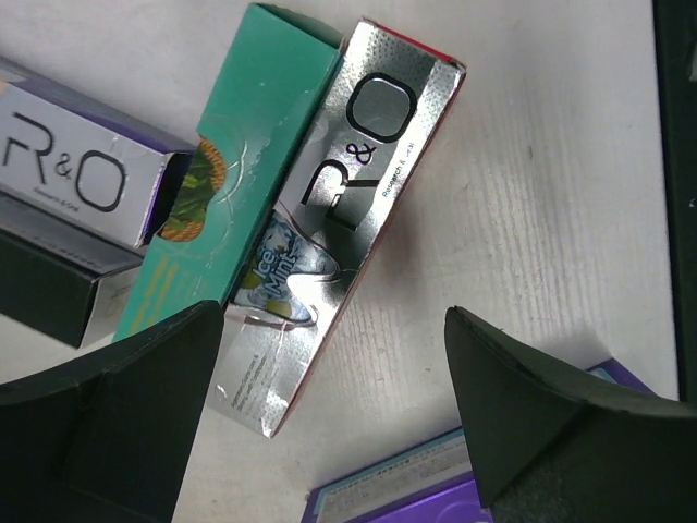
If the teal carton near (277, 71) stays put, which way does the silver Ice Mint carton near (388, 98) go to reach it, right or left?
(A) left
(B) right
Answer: (A)
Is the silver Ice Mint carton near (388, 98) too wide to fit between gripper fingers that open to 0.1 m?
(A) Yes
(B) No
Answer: (B)
